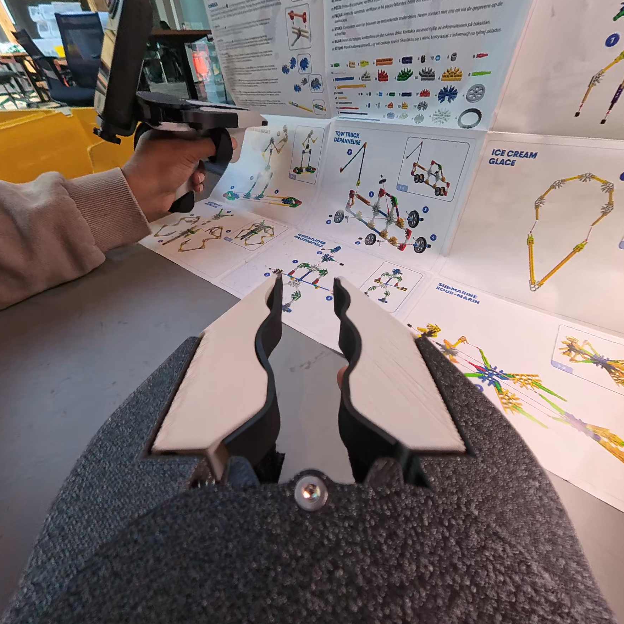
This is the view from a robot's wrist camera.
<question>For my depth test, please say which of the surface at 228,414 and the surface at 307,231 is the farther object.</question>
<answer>the surface at 307,231</answer>
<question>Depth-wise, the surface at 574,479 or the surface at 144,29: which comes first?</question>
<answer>the surface at 574,479</answer>
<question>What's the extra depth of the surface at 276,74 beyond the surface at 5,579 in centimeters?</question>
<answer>22.1 cm</answer>
